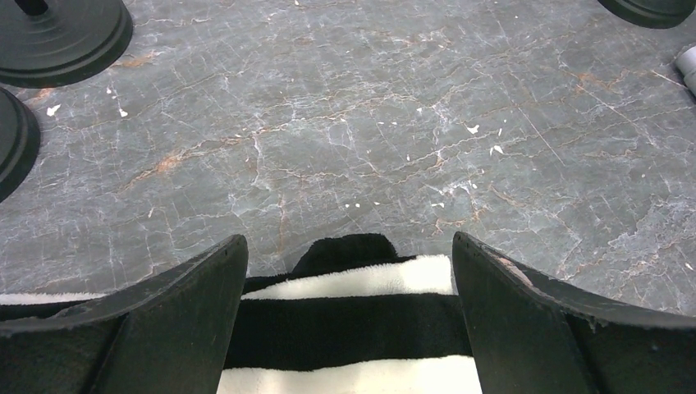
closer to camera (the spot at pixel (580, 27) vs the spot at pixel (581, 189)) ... spot at pixel (581, 189)
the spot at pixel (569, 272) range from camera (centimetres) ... 24.3
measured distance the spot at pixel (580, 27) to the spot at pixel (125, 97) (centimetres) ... 42.1
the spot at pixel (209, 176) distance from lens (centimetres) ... 24.4
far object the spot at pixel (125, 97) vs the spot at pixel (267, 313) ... spot at pixel (125, 97)
